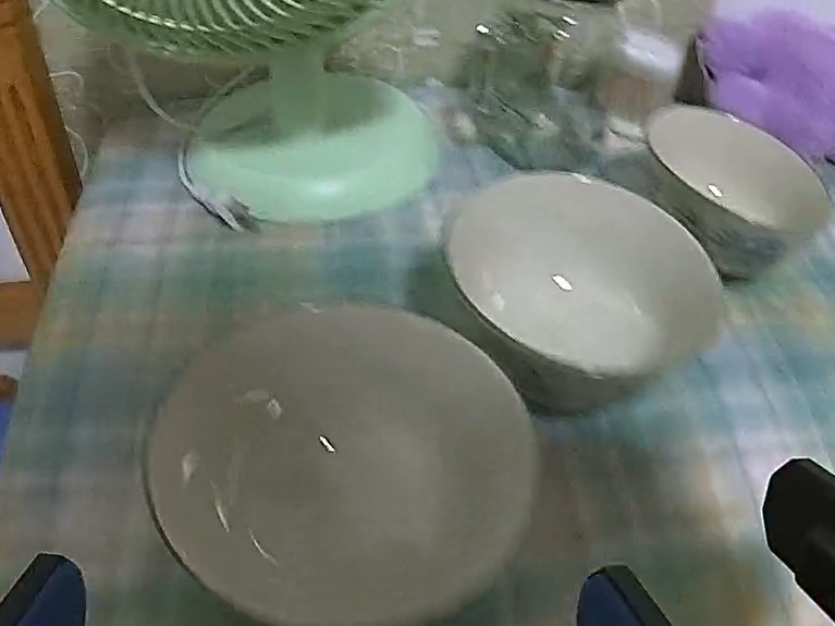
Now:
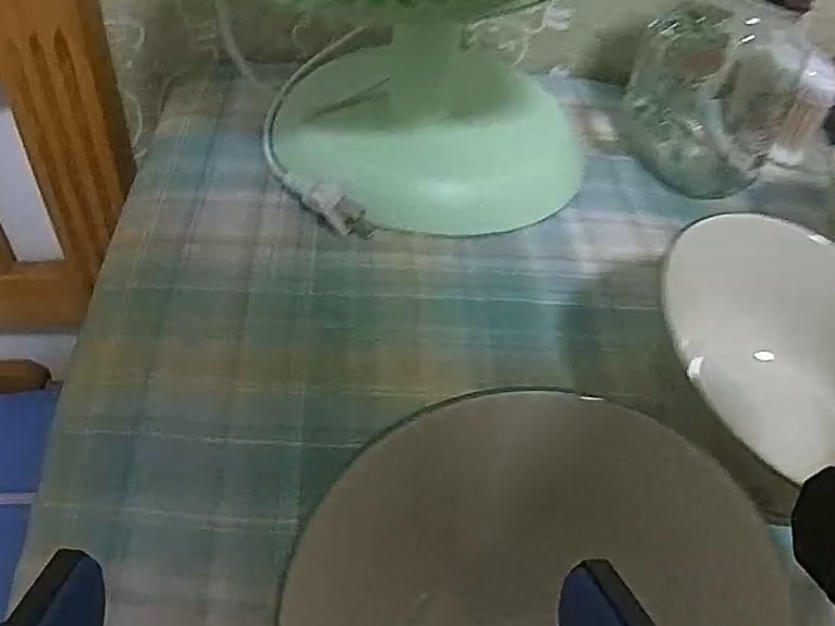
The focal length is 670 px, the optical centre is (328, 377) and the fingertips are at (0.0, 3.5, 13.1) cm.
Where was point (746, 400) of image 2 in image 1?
[549, 319]
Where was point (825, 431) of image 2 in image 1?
[629, 341]
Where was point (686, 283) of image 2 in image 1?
[482, 230]
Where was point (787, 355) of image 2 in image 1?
[590, 282]
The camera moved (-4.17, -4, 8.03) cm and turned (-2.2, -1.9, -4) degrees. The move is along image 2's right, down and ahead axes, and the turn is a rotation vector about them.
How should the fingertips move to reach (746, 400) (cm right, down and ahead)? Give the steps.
Same point in image 1: (549, 319)
Lens distortion: too large to triangulate
Depth ≈ 22.4 cm
Right of the camera ≈ 16.3 cm
Down from the camera ≈ 0.9 cm
Offset = (right, down, depth) - fingertips = (16.3, 0.9, 22.4) - (0.0, 3.5, 13.1) = (16.3, -2.6, 9.3) cm
If I closed now, would that point be between the fingertips? no
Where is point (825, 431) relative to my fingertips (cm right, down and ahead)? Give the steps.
Same point in image 1: (629, 341)
Lens distortion: too large to triangulate
Depth ≈ 21.5 cm
Right of the camera ≈ 20.1 cm
Down from the camera ≈ 2.2 cm
Offset = (right, down, depth) - fingertips = (20.1, 2.2, 21.5) - (0.0, 3.5, 13.1) = (20.1, -1.3, 8.4) cm
If I closed now, would that point be between the fingertips? no
